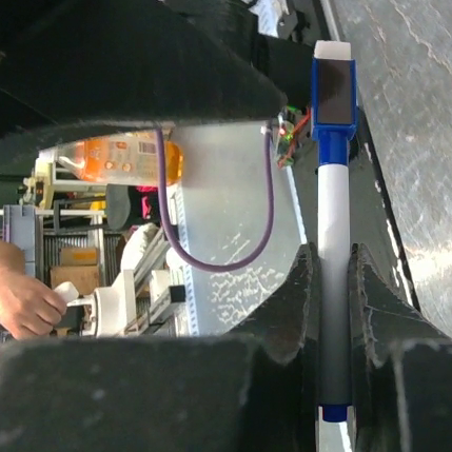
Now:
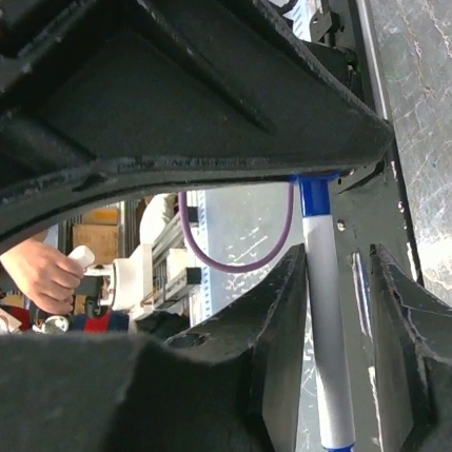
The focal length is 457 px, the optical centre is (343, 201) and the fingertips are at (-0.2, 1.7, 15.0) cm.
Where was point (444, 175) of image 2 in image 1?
[416, 148]
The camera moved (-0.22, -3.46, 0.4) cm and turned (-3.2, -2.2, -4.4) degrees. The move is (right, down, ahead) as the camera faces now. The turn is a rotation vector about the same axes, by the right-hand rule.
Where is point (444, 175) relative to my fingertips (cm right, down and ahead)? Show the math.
Same point in image 1: (416, 148)
Lens distortion: small
With the camera's turn undone = (416, 148) rotated by (3.2, 2.2, 4.4) degrees = (440, 128)
Parallax in y = 128 − 175 = -47 px
Pixels from centre = 128 − 201 = -73 px
Depth = (focal length × move down − pixels from centre × move ahead) / parallax = (457 × (-3.46) − (-73) × 0.4) / (-47) = (-1581.22 − (-29.2)) / (-47) = -1552.02 / (-47) = 33.0 cm
Right of the camera = (x − centre x) × depth / focal length = (444 − 343) × 33.0 / 457 = 7.3 cm
Down from the camera = (y − centre y) × depth / focal length = (175 − 201) × 33.0 / 457 = -1.9 cm
From the fingertips = (right, down, depth) − fingertips = (7.3, -1.9, 33.0) − (-0.2, 1.7, 15.0) = (7.5, -3.6, 18.0) cm
If I closed now, would that point be between the fingertips? no
